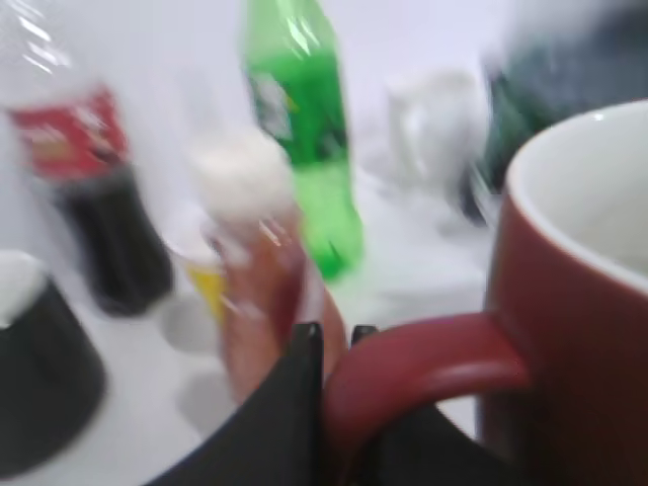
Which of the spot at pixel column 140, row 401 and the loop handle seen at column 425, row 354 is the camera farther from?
spot at pixel column 140, row 401

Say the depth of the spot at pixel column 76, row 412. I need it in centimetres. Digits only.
27.3

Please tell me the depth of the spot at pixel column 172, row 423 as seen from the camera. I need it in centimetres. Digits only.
27.8

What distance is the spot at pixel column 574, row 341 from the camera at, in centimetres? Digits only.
6.9

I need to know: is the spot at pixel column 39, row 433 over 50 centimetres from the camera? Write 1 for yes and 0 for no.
0

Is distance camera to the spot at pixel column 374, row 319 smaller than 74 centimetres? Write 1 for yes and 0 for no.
1

